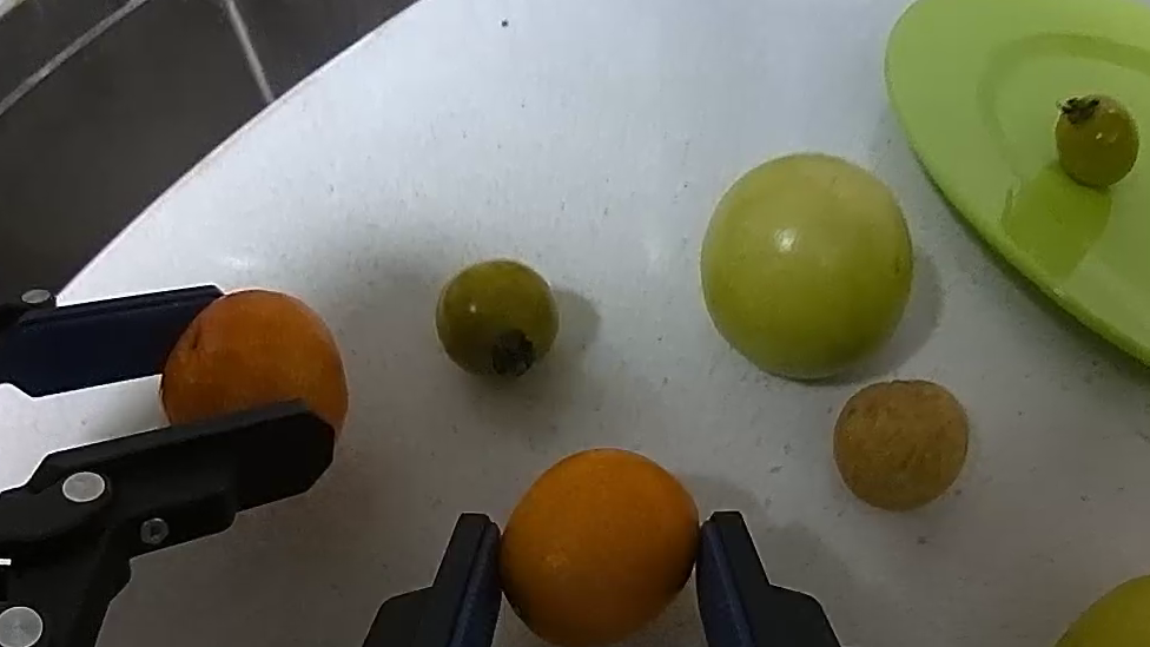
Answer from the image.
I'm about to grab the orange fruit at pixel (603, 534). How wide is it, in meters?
It measures about 0.03 meters.
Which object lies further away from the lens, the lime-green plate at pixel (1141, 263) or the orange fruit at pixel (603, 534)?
Looks like the lime-green plate.
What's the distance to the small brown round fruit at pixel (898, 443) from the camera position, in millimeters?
Looks like 131 millimeters.
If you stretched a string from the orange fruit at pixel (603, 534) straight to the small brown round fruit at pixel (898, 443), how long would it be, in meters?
About 0.06 meters, straight-line.
